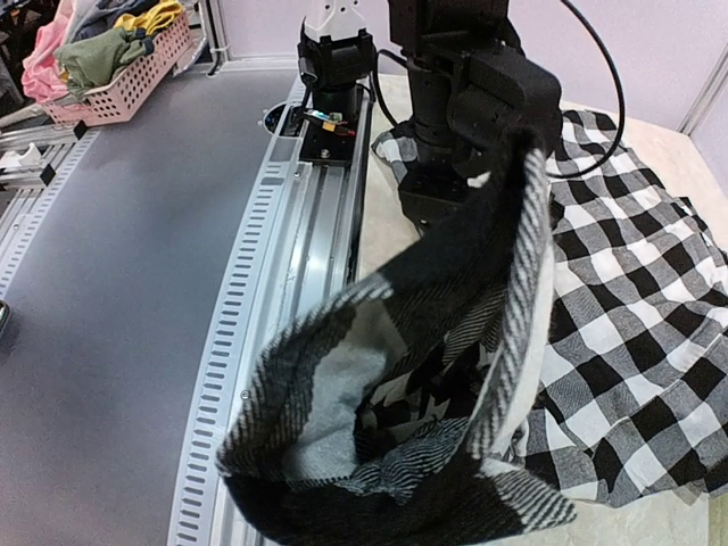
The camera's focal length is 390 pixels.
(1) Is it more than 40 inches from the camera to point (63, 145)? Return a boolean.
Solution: False
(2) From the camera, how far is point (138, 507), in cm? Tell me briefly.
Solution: From the lens, point (138, 507) is about 26.5 centimeters away.
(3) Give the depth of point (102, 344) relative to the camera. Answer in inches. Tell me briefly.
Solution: In this image, the depth of point (102, 344) is roughly 13.7 inches.
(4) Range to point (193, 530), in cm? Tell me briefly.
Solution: The distance between the lens and point (193, 530) is 26.0 centimeters.
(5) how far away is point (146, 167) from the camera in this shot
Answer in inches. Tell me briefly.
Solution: The camera sees point (146, 167) at a depth of 19.2 inches.
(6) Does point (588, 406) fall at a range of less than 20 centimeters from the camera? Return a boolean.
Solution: False
